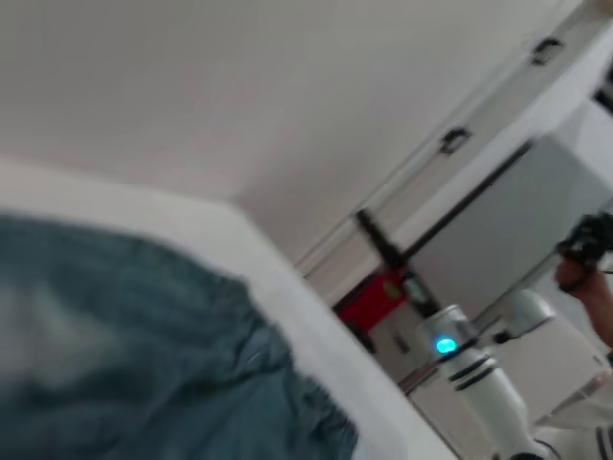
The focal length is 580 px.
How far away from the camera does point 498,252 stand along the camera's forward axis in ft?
6.908

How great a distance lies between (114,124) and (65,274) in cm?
21.1

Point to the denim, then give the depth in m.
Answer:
(124, 354), 0.410 m

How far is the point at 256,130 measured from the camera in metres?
0.814

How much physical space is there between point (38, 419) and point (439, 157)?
4.598ft

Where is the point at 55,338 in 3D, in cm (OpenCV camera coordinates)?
(-15.9, 6.9, 38.2)

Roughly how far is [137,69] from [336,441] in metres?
0.400

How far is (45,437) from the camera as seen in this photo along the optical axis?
0.919ft

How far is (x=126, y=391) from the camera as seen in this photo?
34.3 cm

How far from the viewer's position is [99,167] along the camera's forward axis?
2.099ft

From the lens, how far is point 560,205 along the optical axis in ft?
6.732

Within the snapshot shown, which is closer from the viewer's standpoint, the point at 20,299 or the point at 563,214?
the point at 20,299

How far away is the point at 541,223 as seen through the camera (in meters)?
2.068

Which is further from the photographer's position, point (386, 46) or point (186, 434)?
point (386, 46)

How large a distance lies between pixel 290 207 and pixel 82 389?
83.9 cm

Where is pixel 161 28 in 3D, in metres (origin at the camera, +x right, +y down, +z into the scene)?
(-0.127, -0.187, 0.539)

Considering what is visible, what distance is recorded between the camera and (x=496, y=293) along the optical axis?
2.119 meters

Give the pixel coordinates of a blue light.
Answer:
(444, 345)
